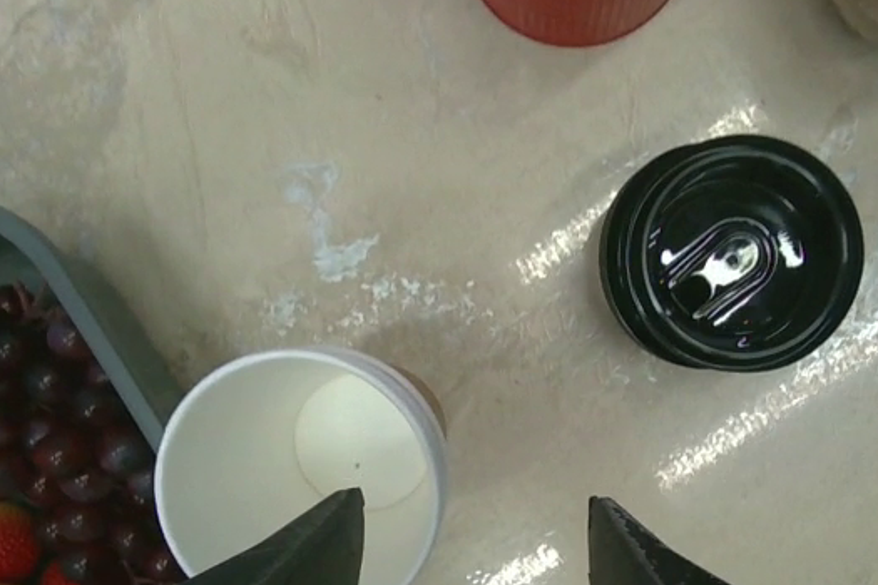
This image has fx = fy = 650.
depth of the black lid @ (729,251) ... 26 cm
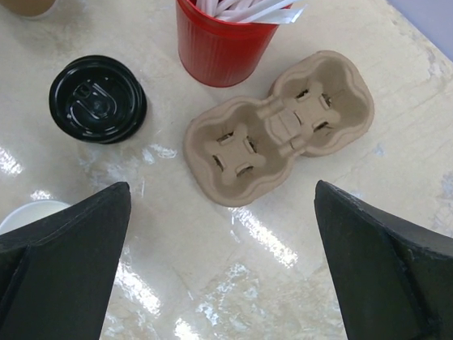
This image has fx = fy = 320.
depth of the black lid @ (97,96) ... 34 cm
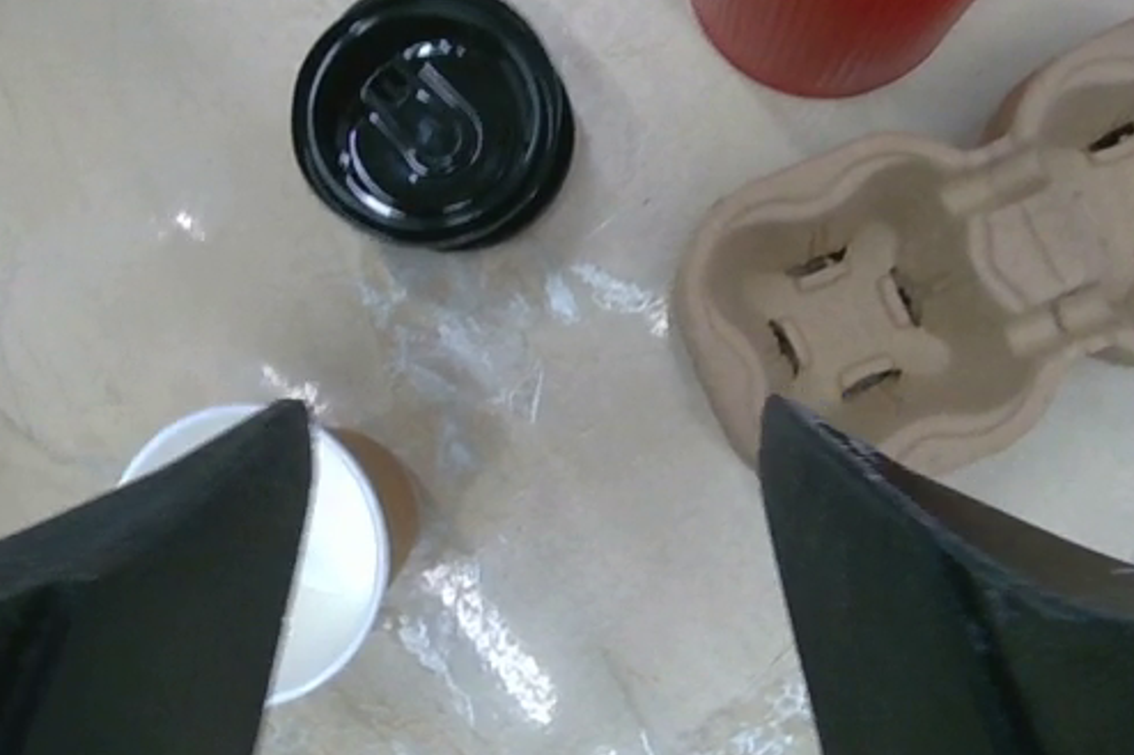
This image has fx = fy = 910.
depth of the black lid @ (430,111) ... 32 cm
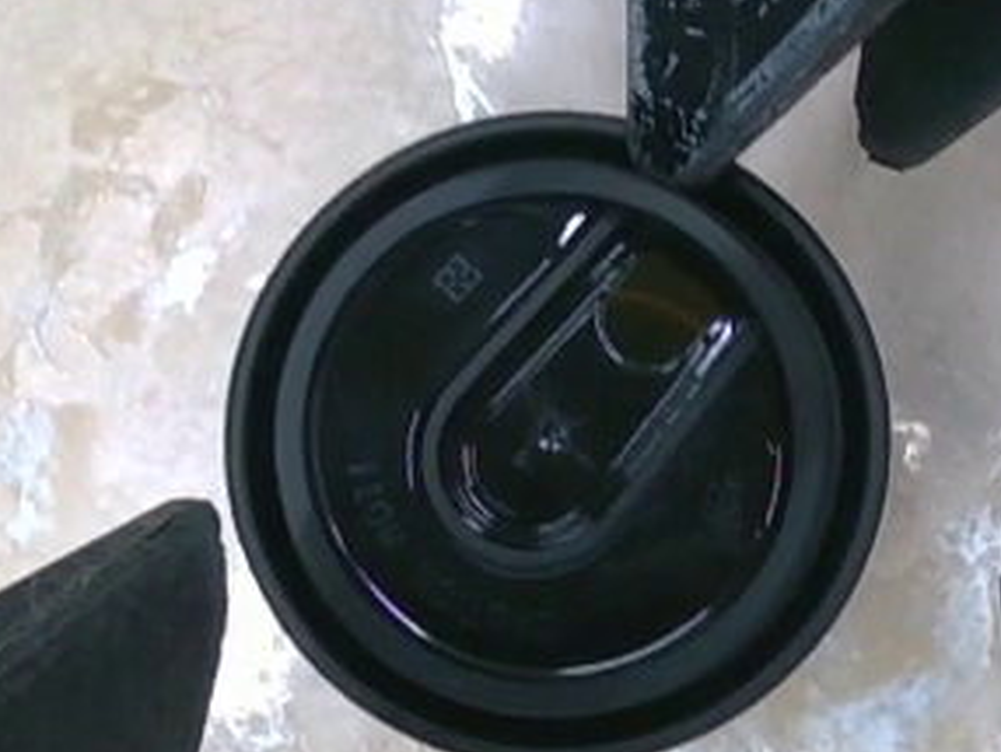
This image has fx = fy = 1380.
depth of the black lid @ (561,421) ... 17 cm
